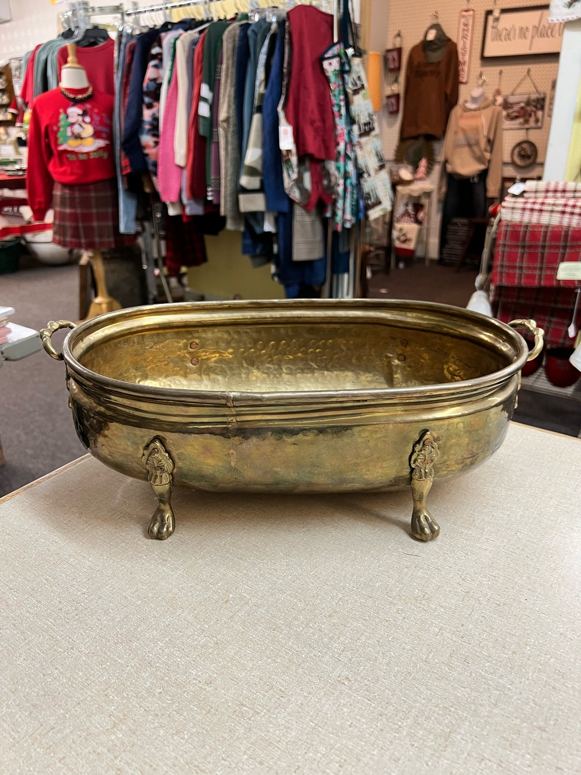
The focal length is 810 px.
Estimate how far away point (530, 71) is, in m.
4.125
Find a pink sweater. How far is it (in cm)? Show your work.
Pixel: (167, 149)
Endpoints: (168, 201), (174, 66)
Apparent span = sqrt((174 - 168)^2 + (201 - 66)^2) = 135 px
Real span ≈ 47.3 cm
Depth = focal length * real span / apparent span = 810 * 47.3 / 135 = 283.8 cm
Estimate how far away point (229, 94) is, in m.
2.671
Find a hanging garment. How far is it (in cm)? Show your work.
Pixel: (228, 131)
Endpoints: (228, 27), (230, 230)
Apparent span = sqrt((230 - 228)^2 + (230 - 27)^2) = 203 px
Real span ≈ 68.2 cm
Depth = focal length * real span / apparent span = 810 * 68.2 / 203 = 272.1 cm
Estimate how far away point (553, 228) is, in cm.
224.9
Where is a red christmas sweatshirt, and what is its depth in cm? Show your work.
Pixel: (67, 145)
Endpoints: (35, 219), (94, 92)
Apparent span = sqrt((94 - 35)^2 + (219 - 92)^2) = 140 px
Real span ≈ 51.0 cm
Depth = focal length * real span / apparent span = 810 * 51.0 / 140 = 295.1 cm
